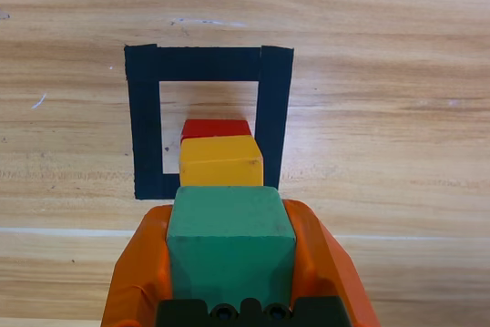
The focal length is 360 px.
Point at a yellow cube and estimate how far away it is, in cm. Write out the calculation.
Pixel: (229, 160)
Endpoints: (180, 160), (262, 160)
Apparent size = 262 - 180 = 82 px
True size ~ 3.9 cm
Distance = focal length * true size / apparent size = 360 * 3.9 / 82 = 17.1 cm
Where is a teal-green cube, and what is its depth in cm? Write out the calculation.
Pixel: (229, 238)
Endpoints: (168, 248), (294, 248)
Apparent size = 294 - 168 = 126 px
True size ~ 3.9 cm
Distance = focal length * true size / apparent size = 360 * 3.9 / 126 = 11.1 cm
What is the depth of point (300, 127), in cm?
23.5
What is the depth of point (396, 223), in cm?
26.5
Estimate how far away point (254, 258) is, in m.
0.113
